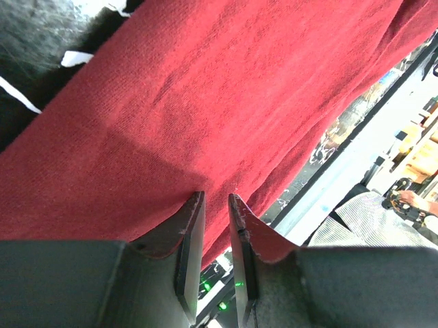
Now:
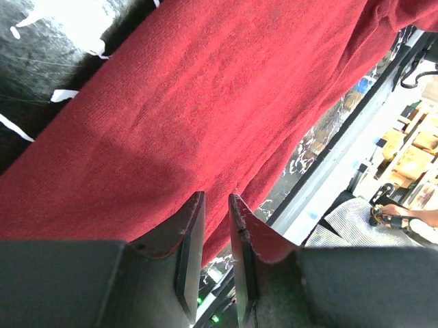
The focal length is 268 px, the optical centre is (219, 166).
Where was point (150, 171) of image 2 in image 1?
[170, 154]
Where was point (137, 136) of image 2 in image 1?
[159, 113]
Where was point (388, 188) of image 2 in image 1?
[404, 182]
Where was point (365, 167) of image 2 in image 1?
[382, 160]
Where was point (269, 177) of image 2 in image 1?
[293, 166]
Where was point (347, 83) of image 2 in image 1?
[383, 67]
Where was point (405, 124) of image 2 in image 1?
[424, 117]
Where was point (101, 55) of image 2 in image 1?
[122, 11]
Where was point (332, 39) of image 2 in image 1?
[378, 14]
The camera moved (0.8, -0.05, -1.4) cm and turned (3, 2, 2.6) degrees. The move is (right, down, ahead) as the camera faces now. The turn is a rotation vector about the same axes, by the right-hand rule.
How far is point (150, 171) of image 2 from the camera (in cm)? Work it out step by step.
Same point in image 1: (170, 154)
Lens distortion: small
Corrected for the turn = (170, 154) rotated by (-3, -2, -2.6) degrees = (160, 170)
Shift in x = 160 - 150 = 10 px
Pixels from centre = 160 - 219 = -59 px
Depth = (focal length * move right - pixels from centre * move ahead) / shift = (268 * 0.8 - (-59) * (-1.4)) / 10 = (214.4 - 82.6) / 10 = 131.8 / 10 = 13.2 cm
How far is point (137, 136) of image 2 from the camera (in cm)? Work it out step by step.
Same point in image 1: (159, 113)
Lens distortion: small
Corrected for the turn = (159, 113) rotated by (-3, -2, -2.6) degrees = (148, 130)
Shift in x = 148 - 137 = 11 px
Pixels from centre = 148 - 219 = -71 px
Depth = (focal length * move right - pixels from centre * move ahead) / shift = (268 * 0.8 - (-71) * (-1.4)) / 11 = (214.4 - 99.4) / 11 = 115 / 11 = 10.5 cm
